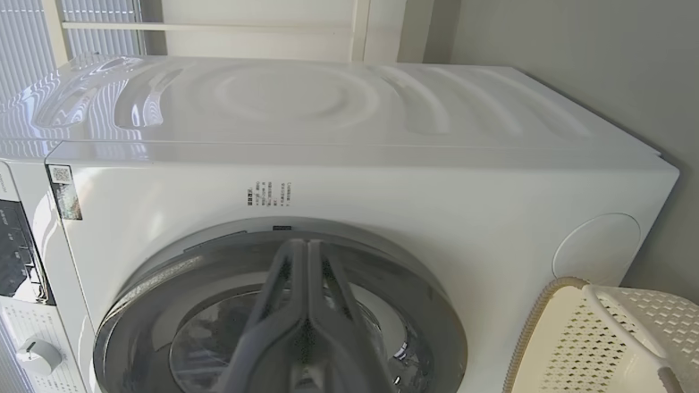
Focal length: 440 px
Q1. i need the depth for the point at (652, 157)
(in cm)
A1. 50.6

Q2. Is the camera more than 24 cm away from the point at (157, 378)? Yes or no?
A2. Yes.

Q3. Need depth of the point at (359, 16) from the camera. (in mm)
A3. 1061

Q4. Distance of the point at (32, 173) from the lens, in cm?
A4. 38.9

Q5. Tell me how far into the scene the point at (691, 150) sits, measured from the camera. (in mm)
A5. 504

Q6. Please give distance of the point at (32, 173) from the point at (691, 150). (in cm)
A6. 68.3

